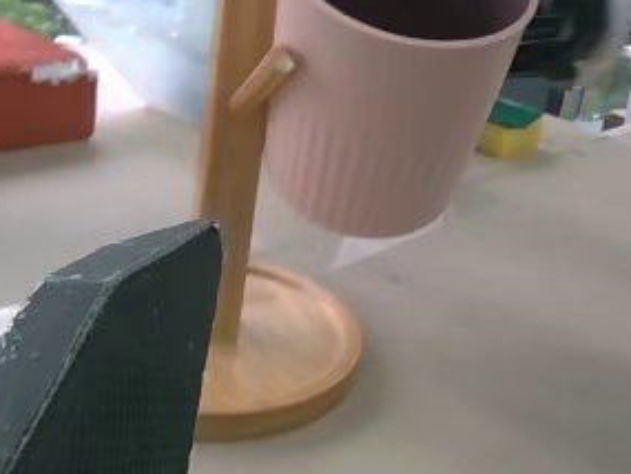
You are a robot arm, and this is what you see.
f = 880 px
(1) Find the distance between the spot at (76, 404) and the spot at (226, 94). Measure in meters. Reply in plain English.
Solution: A string stretched from the spot at (76, 404) to the spot at (226, 94) would measure 0.240 meters.
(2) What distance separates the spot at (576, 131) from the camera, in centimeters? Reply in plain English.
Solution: The estimated depth of the spot at (576, 131) from the camera is 85.4 centimeters.
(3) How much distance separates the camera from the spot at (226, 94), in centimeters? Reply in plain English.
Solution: From where the picture was taken, the spot at (226, 94) is about 30.0 centimeters away.
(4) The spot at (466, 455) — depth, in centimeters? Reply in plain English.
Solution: In this image, the depth of the spot at (466, 455) is roughly 33.8 centimeters.
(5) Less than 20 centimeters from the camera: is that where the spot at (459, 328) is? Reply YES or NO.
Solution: NO
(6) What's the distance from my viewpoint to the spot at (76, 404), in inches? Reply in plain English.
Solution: The distance from the camera to the spot at (76, 404) is 2.7 inches.
